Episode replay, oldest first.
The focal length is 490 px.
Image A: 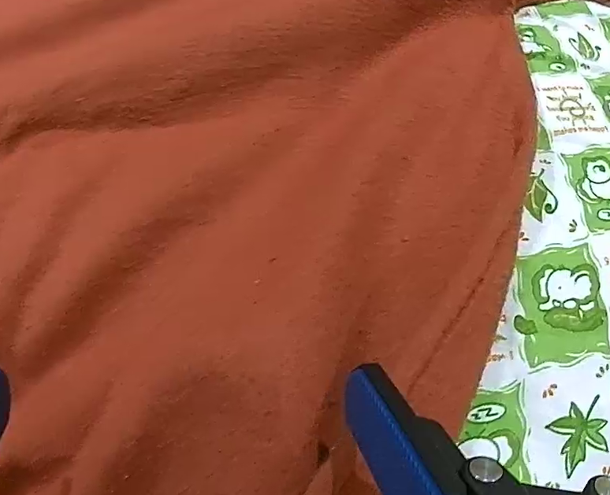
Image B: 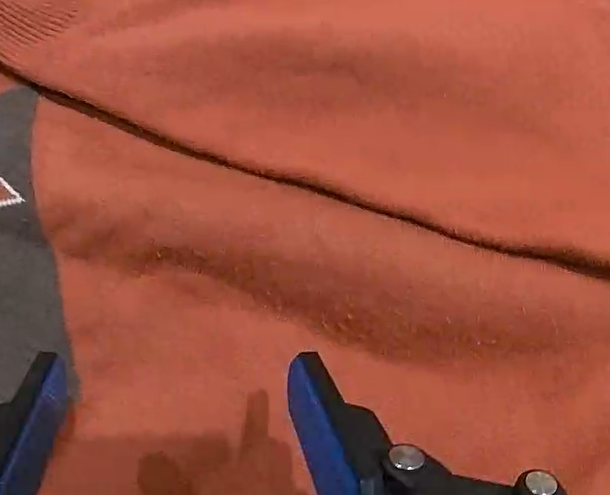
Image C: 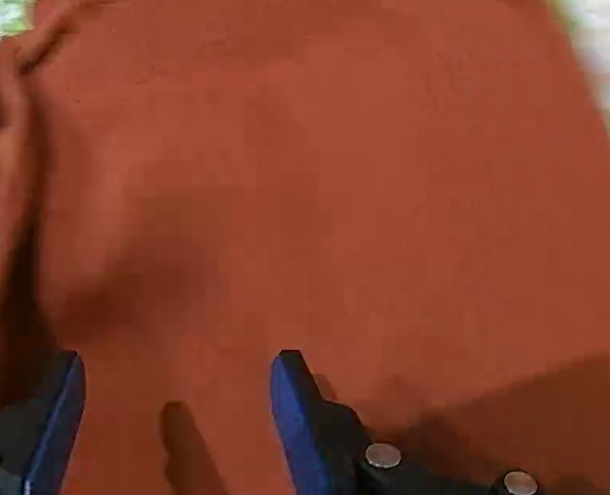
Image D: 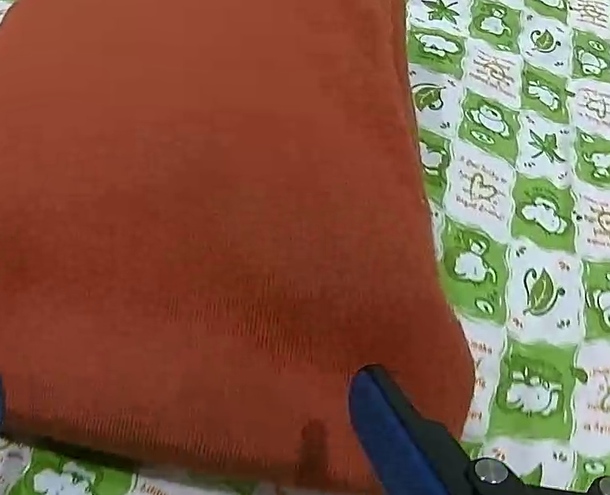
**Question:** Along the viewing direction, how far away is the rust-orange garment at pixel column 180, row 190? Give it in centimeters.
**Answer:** around 17.1 centimeters

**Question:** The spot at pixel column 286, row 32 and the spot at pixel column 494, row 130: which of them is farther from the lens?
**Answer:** the spot at pixel column 494, row 130

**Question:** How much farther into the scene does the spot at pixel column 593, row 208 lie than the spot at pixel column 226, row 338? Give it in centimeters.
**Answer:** around 8.0 centimeters

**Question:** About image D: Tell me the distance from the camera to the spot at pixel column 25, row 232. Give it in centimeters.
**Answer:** around 15.9 centimeters

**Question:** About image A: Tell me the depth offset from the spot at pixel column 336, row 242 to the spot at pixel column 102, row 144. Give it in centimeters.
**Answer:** around 4.7 centimeters

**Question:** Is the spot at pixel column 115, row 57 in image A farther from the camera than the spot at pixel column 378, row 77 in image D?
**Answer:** yes

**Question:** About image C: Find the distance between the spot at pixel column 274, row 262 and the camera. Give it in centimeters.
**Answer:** around 15.6 centimeters

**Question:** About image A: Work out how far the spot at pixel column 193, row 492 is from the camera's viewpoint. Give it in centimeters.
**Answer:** around 15.1 centimeters

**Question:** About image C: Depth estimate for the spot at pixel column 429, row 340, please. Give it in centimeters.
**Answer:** around 12.6 centimeters

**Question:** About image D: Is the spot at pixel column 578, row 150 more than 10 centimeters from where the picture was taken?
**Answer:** yes

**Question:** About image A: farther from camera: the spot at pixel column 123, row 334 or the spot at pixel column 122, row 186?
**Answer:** the spot at pixel column 122, row 186

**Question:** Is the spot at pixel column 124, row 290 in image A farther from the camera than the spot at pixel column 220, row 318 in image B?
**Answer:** yes

